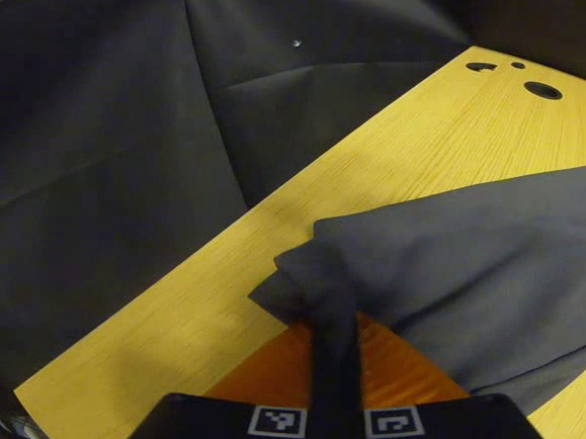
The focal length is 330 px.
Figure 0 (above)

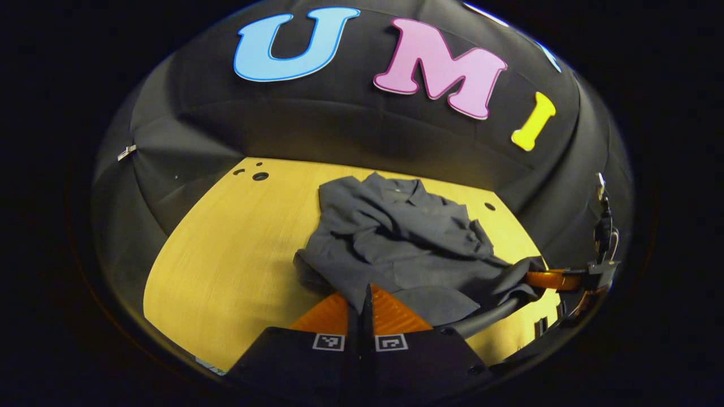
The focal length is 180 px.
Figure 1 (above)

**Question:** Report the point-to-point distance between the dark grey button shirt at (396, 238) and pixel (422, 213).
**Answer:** 11.2 cm

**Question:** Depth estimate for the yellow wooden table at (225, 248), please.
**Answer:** 28.9 cm

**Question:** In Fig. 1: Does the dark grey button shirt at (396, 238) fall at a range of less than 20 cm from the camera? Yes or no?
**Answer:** No

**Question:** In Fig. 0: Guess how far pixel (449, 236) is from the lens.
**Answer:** 16.6 cm

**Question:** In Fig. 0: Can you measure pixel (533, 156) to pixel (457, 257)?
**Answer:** 15.5 cm

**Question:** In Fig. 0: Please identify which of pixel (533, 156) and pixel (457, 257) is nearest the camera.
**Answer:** Pixel (457, 257)

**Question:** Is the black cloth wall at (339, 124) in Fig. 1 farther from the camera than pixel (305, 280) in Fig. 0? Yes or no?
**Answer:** Yes

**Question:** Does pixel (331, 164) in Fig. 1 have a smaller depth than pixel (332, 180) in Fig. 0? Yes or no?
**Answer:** No

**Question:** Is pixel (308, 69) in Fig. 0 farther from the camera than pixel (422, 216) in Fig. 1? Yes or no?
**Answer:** Yes

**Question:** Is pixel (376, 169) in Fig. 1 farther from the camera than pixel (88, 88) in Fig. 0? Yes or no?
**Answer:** Yes

